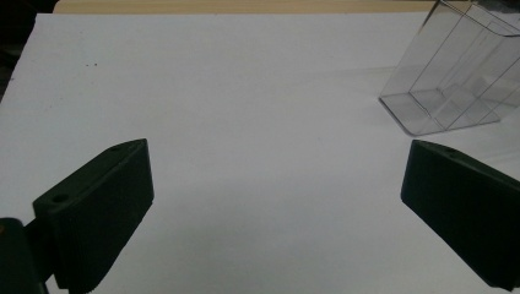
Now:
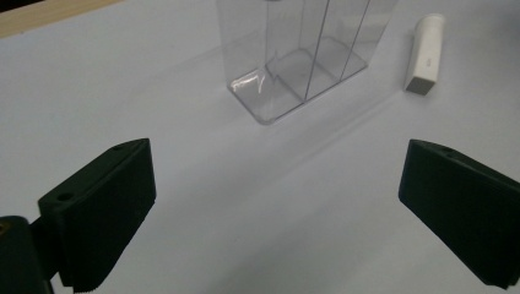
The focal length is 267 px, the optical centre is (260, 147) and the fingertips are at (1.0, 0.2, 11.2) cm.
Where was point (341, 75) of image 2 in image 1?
[479, 121]
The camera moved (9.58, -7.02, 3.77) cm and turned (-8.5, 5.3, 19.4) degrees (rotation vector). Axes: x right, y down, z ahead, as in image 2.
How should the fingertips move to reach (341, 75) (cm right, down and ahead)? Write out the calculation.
In image 1: (479, 121)
Lens distortion: small
With the camera's turn undone = (479, 121) rotated by (8.5, -5.3, -19.4) degrees = (423, 17)
Shift in x = 423 − 341 = 82 px
Pixels from centre = 423 − 260 = 163 px
Depth = (focal length × move right − pixels from centre × move ahead) / shift = (267 × 9.58 − 163 × 3.77) / 82 = (2557.86 − 614.51) / 82 = 1943.35 / 82 = 23.7 cm
Right of the camera = (x − centre x) × depth / focal length = (341 − 260) × 23.7 / 267 = 7.2 cm
Down from the camera = (y − centre y) × depth / focal length = (75 − 147) × 23.7 / 267 = -6.4 cm
From the fingertips = (right, down, depth) − fingertips = (7.2, -6.4, 23.7) − (1.0, 0.2, 11.2) = (6.2, -6.6, 12.5) cm
Is that point where the fingertips would close? no
